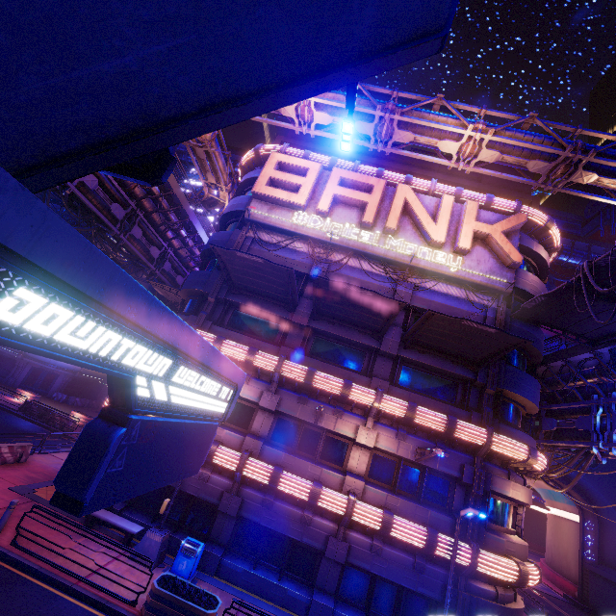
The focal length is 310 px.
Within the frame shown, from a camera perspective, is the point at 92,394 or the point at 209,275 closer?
the point at 209,275

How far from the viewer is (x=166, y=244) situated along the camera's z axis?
2589 centimetres

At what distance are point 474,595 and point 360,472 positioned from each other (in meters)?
6.17

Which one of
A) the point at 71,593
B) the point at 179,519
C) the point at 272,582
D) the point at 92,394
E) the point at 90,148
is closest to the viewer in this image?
the point at 90,148

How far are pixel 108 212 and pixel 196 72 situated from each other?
71.8 feet

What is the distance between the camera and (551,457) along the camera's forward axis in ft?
61.2

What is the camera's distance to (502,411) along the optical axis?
16.0 metres

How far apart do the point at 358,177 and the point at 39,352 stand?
1924cm

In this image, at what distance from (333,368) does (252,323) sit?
534 cm

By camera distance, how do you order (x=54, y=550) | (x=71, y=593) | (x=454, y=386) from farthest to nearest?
(x=454, y=386) > (x=54, y=550) > (x=71, y=593)

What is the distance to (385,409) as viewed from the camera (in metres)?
14.6

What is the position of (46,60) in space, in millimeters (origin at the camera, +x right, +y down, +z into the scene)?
(-1688, -1601, 1989)

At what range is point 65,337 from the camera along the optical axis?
5.86ft

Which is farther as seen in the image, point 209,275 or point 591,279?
point 209,275

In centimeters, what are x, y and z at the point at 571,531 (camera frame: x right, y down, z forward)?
(3210, 2729, 3756)

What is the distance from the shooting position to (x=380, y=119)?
18469 millimetres

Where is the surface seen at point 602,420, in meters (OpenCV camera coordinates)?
(16.99, 6.48, 17.80)

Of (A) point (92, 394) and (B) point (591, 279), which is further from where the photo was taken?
(A) point (92, 394)

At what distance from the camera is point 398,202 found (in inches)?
699

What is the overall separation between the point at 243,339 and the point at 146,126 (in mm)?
14670

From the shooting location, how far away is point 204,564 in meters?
13.0

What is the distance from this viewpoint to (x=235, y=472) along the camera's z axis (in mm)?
13609

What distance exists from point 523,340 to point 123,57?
14276 millimetres
